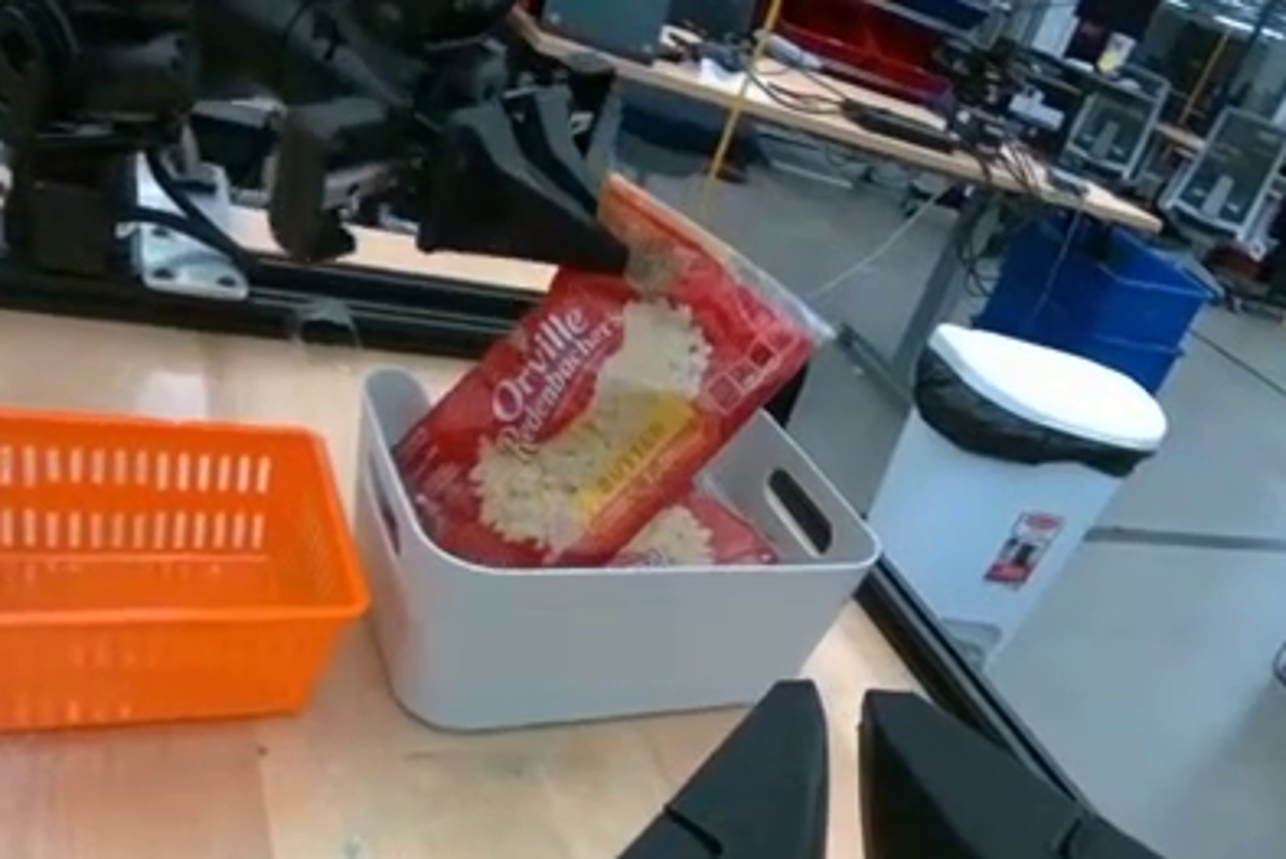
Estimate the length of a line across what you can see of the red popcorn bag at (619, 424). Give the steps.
Real size ≈ 9.3 cm
Edges: (511, 336), (691, 482)
Apparent size = √((691 - 511)² + (482 - 336)²) = 232 px
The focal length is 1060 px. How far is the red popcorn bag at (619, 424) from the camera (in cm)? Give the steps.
Depth = focal length · real size / apparent size = 1060 · 9.3 / 232 = 42.5 cm
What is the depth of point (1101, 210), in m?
2.692
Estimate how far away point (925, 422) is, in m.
1.748
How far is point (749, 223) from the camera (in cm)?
377.8
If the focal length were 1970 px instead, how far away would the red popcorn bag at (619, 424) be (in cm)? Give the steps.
Depth = focal length · real size / apparent size = 1970 · 9.3 / 232 = 79.0 cm
